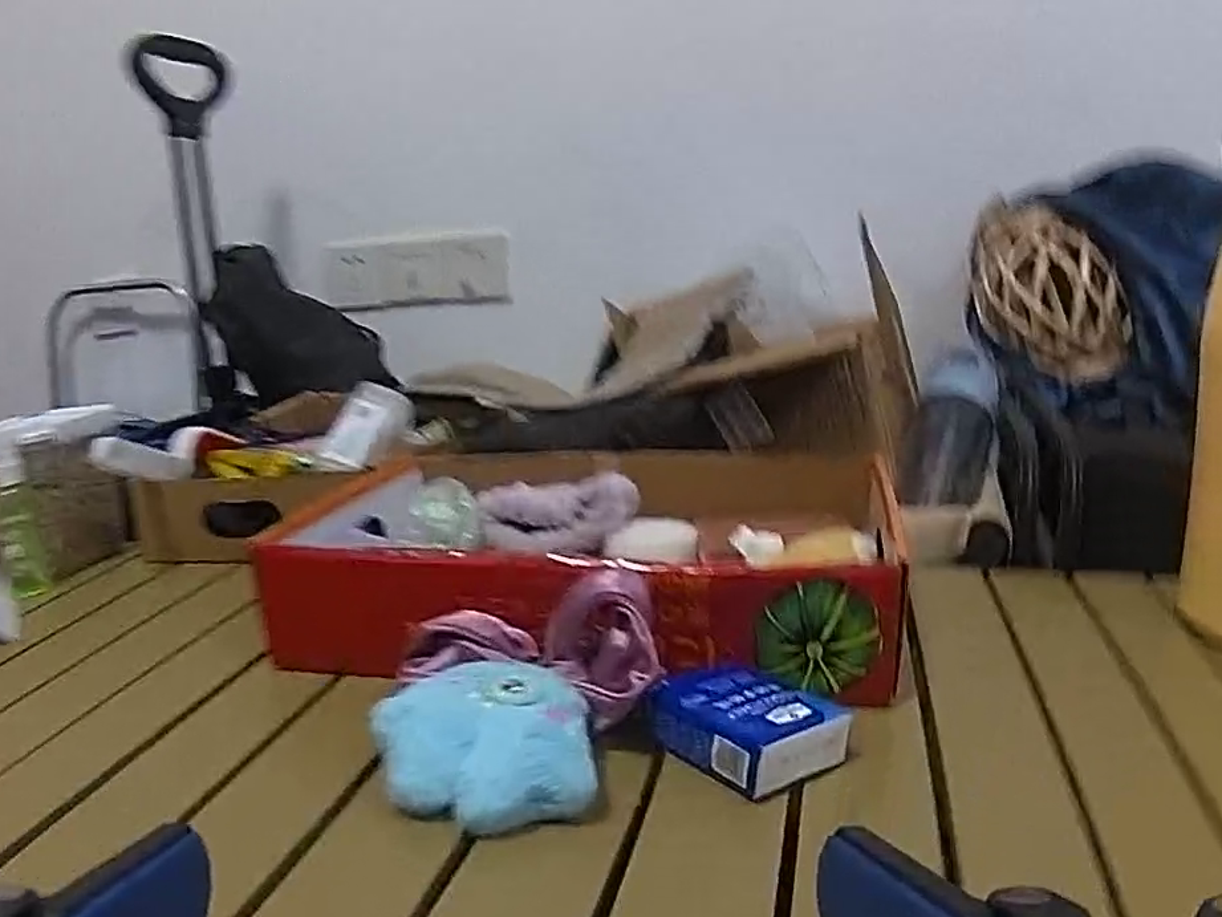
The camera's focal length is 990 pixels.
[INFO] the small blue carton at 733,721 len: 8 centimeters
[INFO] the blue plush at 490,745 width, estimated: 8 centimeters
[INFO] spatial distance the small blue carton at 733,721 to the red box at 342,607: 21 centimeters
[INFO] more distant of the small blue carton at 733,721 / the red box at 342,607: the red box
